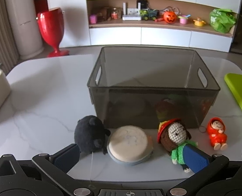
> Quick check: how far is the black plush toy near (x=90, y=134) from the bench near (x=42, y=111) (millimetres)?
262 mm
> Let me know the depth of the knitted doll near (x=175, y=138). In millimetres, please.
339 mm
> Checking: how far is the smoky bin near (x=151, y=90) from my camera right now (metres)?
0.344 m
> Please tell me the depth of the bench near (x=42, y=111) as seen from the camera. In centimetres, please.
51.4 cm
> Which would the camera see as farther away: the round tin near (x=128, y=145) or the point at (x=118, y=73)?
the point at (x=118, y=73)
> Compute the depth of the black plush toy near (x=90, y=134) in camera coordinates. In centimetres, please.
35.3 cm
